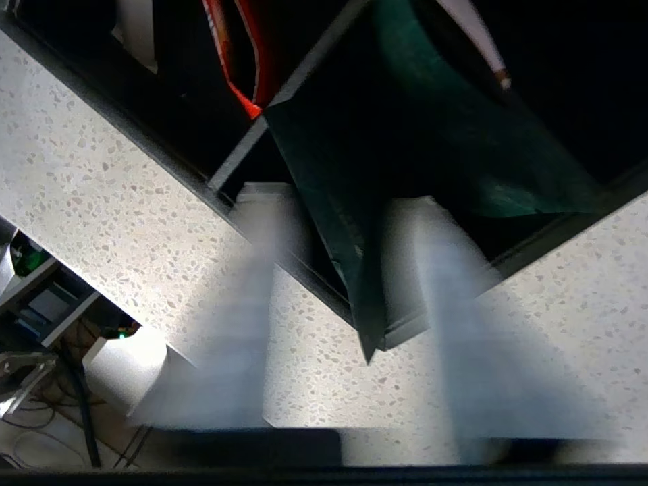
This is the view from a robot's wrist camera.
What's the distance from my viewpoint to the spot at [7, 64]?
A) 30.7cm
B) 17.7cm
B)
Please compute the straight-line distance between the spot at [353, 395] and the spot at [7, 64].
A) 47.2cm
B) 21.8cm
B)
Give me the range from the camera to the spot at [646, 253].
A) 7.4cm
B) 18.6cm
C) 11.7cm
D) 4.6cm
B)
Which is at less depth: the spot at [613, 271] or the spot at [353, 395]?
A) the spot at [613, 271]
B) the spot at [353, 395]
A)
